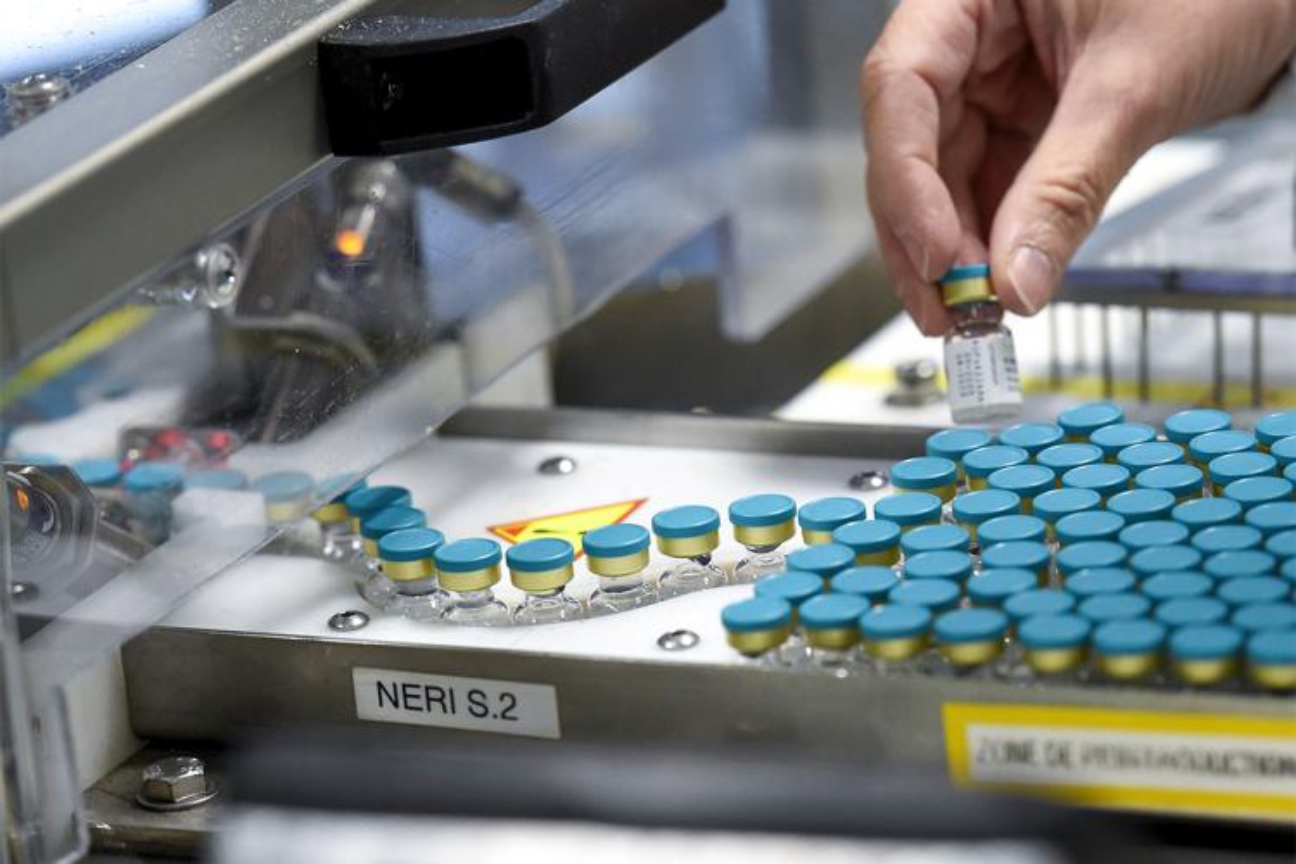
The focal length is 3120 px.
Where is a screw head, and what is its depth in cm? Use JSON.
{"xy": [175, 783], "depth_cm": 62.7}
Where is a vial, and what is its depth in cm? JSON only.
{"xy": [978, 349], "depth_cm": 69.9}
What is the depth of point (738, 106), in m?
0.896
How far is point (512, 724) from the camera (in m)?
0.616
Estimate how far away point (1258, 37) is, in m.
0.772
